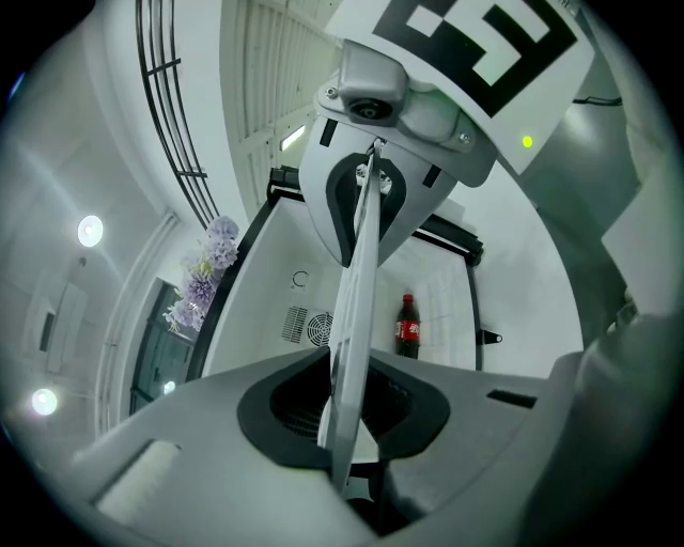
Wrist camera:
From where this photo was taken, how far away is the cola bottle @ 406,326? 37.8 cm
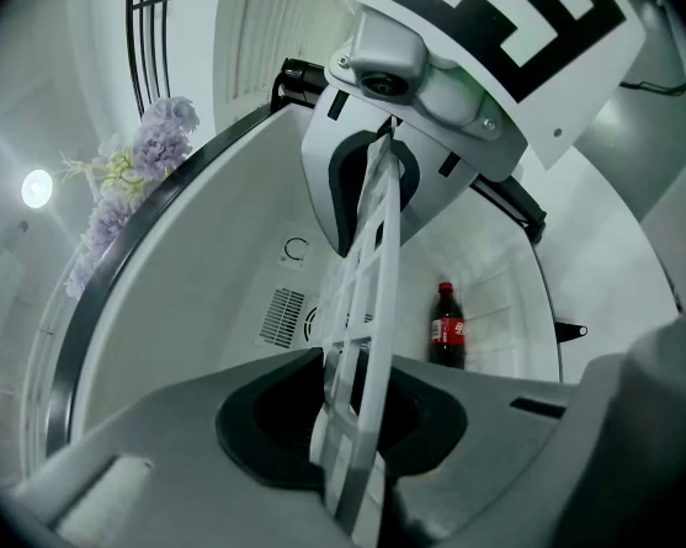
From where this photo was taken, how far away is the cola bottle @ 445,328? 29.6 cm
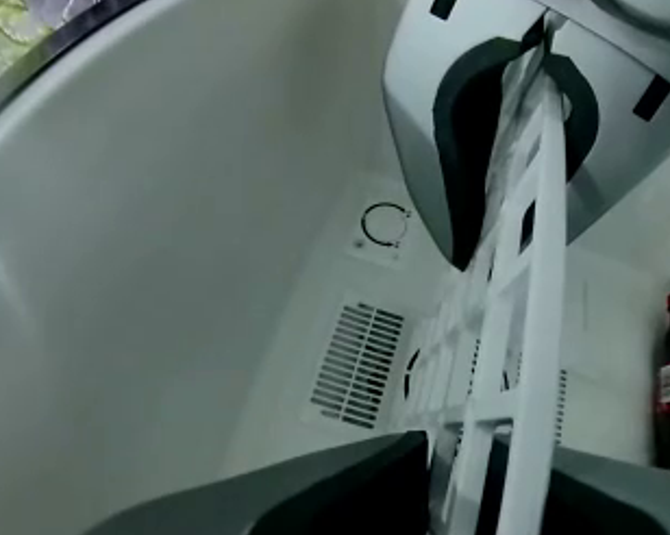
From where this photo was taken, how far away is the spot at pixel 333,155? 24.5 cm
